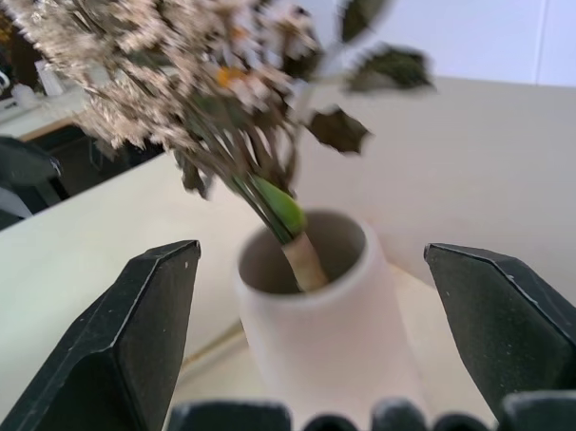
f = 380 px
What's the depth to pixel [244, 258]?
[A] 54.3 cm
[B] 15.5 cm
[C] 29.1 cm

[B]

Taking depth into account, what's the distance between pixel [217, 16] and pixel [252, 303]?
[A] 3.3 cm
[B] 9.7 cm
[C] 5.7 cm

[B]

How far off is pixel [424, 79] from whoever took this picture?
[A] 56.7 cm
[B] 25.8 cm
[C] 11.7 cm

[C]

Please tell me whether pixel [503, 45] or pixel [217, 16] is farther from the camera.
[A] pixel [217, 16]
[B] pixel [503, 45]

[B]

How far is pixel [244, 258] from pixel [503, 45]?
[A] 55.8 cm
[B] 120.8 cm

[A]

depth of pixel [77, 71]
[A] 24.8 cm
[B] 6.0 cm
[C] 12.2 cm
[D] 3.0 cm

[C]

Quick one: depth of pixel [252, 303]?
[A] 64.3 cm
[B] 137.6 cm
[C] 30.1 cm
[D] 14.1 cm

[D]

